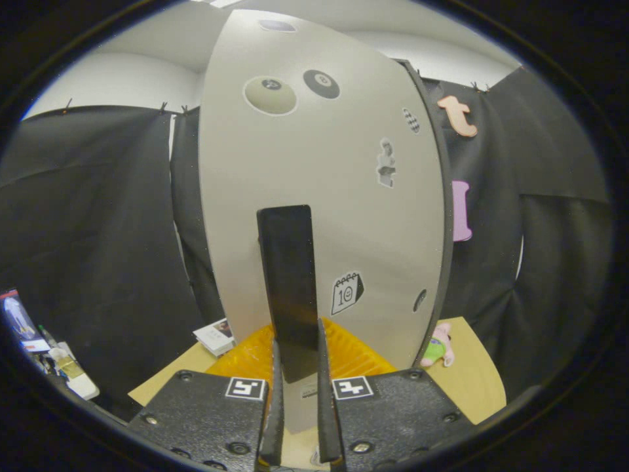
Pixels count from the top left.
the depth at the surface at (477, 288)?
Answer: 84 centimetres
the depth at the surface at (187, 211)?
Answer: 96 centimetres
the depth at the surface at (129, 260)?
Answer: 72 centimetres
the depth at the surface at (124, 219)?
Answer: 71 centimetres
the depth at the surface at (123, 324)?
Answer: 63 centimetres
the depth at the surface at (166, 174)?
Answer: 92 centimetres
